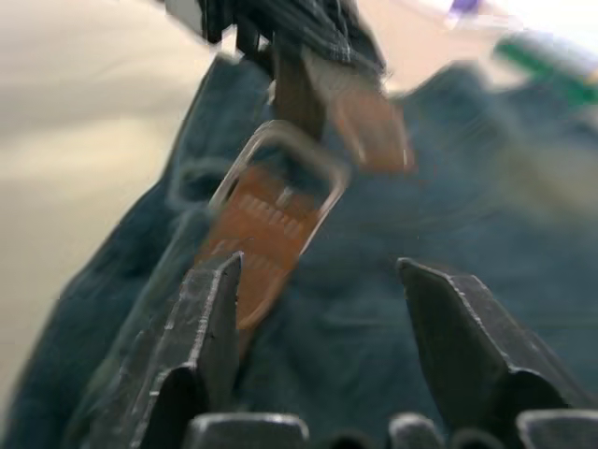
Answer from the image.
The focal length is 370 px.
From the camera, how far is point (498, 133)?
about 0.322 metres
Taking 0.1 metres as the threshold, is point (443, 238) beyond it from the camera? Yes or no?
yes
I'm trying to figure out if point (504, 70) or point (473, 354) is closer to the camera. Which?
point (473, 354)
How much farther off is point (476, 94) than point (170, 319)?
about 0.295 metres
Guess how far point (503, 65) is from the lens.
about 0.443 metres
I want to know how far point (170, 319) is from point (473, 354).
about 0.055 metres
